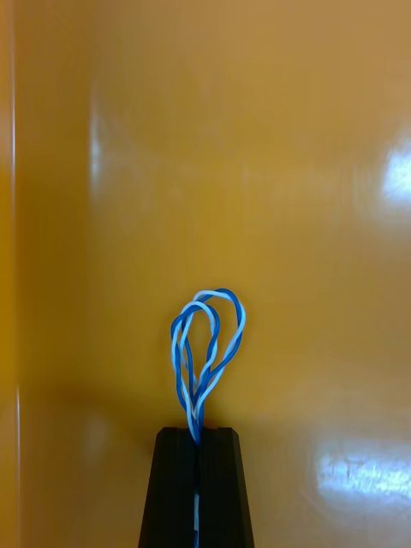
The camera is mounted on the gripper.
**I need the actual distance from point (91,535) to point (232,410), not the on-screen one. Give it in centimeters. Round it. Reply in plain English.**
Point (232,410) lies at a distance from point (91,535) of about 7 centimeters.

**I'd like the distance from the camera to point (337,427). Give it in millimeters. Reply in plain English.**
The distance from the camera to point (337,427) is 101 millimeters.

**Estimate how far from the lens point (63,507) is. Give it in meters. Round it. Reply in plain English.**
The camera is separated from point (63,507) by 0.11 meters.

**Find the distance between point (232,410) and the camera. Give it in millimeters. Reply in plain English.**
Relative to the camera, point (232,410) sits at a depth of 101 millimeters.

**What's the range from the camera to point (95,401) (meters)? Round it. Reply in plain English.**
From the lens, point (95,401) is about 0.10 meters away.

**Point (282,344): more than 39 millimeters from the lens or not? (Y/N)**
Y

